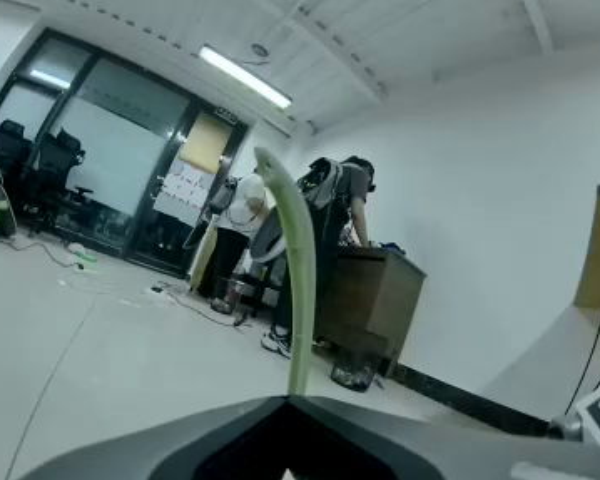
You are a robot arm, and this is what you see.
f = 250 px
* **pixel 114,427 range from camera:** 0.274 m
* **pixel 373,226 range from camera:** 2.191 m
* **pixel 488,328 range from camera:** 1.201 m
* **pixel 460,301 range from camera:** 1.393 m
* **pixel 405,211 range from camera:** 1.999 m
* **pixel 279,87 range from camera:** 3.332 m
